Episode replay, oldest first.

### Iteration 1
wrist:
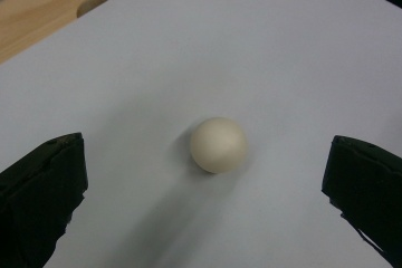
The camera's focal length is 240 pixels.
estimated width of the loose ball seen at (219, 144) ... 4.0 centimetres

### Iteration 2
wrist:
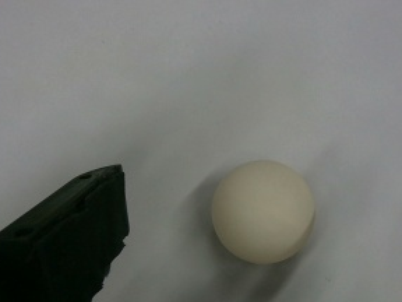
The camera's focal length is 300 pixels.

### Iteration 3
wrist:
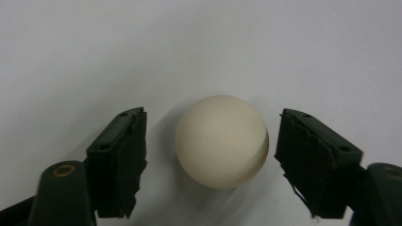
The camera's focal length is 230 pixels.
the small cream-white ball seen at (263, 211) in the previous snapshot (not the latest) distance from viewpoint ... 10.3 centimetres
